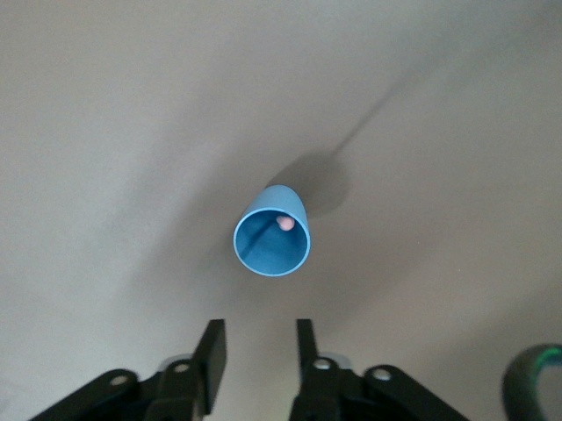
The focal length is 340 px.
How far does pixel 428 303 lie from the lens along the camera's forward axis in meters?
0.479

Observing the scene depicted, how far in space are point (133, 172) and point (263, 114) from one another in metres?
0.178

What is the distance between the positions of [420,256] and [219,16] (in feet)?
1.223

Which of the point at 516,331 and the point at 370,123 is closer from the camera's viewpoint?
the point at 370,123

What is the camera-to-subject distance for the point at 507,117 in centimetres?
37.0

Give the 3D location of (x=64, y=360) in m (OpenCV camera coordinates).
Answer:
(-0.363, 0.248, 0.559)

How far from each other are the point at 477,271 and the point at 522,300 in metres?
0.086

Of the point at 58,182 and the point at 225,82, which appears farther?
the point at 58,182

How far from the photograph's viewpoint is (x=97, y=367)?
1.840ft

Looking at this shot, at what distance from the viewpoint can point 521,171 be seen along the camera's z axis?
39.4 cm

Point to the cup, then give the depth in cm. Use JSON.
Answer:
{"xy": [271, 232], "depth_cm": 40.4}

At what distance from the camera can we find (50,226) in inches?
17.94

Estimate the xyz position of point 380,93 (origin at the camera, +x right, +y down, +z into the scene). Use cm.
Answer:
(10.6, -12.9, 36.7)

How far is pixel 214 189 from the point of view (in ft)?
1.388

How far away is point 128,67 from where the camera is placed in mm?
369

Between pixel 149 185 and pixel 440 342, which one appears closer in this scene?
pixel 149 185

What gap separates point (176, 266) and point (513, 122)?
0.451 metres

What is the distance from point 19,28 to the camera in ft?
1.172
